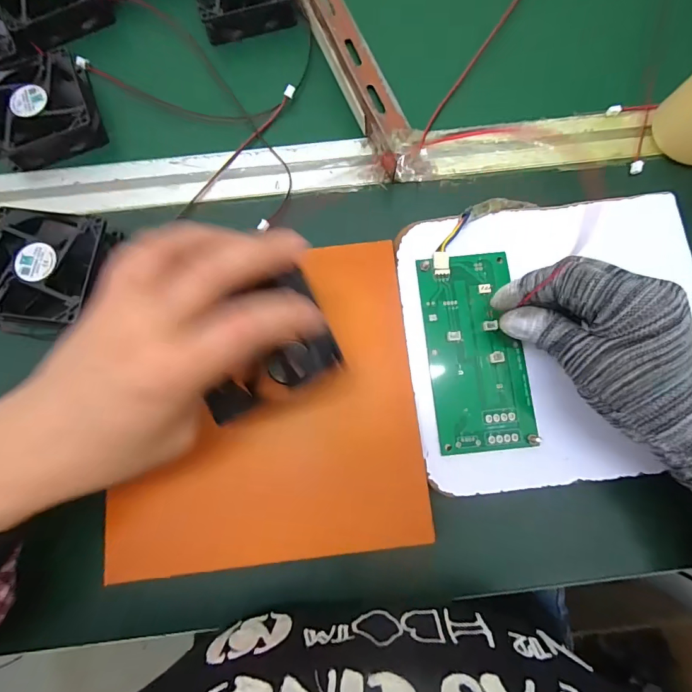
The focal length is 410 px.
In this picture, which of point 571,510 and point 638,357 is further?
point 571,510

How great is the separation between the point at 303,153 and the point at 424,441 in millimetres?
244

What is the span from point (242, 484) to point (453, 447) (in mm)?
141

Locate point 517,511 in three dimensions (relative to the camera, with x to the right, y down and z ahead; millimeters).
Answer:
(120, 114, 289)

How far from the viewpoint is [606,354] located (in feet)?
0.684

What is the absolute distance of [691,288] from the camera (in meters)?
0.284

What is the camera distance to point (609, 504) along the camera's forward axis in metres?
0.284

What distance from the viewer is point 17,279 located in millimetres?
292

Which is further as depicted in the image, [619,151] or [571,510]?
[619,151]

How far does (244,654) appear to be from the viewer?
0.220m

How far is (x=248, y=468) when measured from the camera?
0.281m

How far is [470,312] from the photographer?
28.3 cm

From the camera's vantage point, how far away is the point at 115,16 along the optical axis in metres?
0.356

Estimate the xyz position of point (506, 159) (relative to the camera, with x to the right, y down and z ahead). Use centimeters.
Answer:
(13.1, -15.2, 32.1)

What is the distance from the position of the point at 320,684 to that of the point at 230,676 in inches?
1.78

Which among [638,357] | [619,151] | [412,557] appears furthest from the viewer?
[619,151]

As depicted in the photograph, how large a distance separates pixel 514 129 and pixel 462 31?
259 millimetres

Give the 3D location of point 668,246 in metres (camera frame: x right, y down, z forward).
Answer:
(0.236, -0.074, 0.289)

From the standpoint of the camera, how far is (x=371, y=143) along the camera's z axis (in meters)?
0.323

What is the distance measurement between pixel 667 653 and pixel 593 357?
885 millimetres

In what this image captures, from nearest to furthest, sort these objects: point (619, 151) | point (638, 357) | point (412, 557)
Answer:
point (638, 357)
point (412, 557)
point (619, 151)

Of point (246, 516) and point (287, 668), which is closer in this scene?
point (287, 668)

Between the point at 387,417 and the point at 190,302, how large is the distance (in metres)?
0.152
